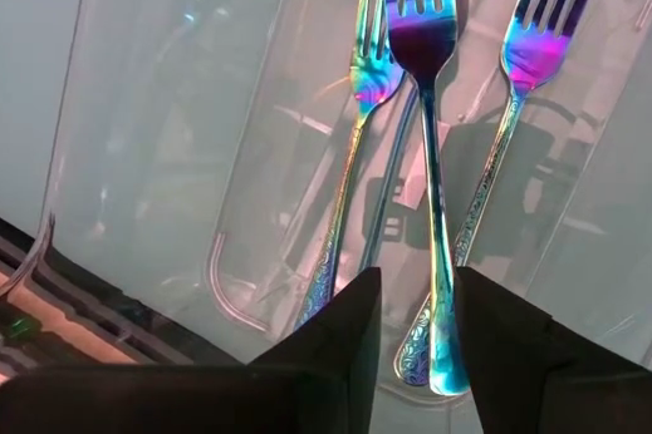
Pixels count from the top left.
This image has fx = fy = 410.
- Compared with the iridescent fork at (534, 44), is the dark-handled fork at (422, 24) on the right or the left in the picture?
= left
- In which vertical direction, as seen in the image, should the gripper move to get farther from the iridescent fork at (534, 44)?
= down
